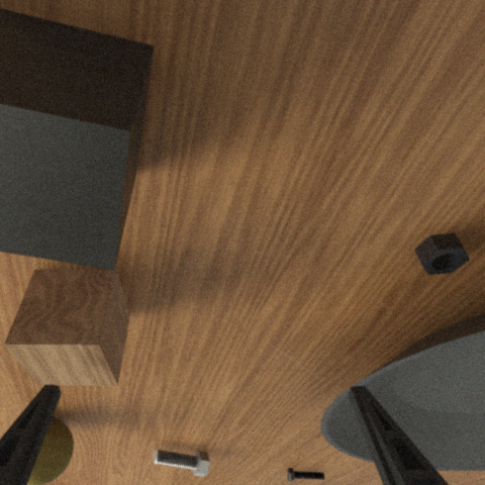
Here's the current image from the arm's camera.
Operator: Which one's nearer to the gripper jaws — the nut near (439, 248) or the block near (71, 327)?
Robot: Pretty sure it's the block.
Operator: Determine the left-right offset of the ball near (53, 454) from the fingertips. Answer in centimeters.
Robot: Something like 9.2 centimeters left.
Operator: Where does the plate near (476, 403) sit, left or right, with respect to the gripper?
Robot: I'd say right.
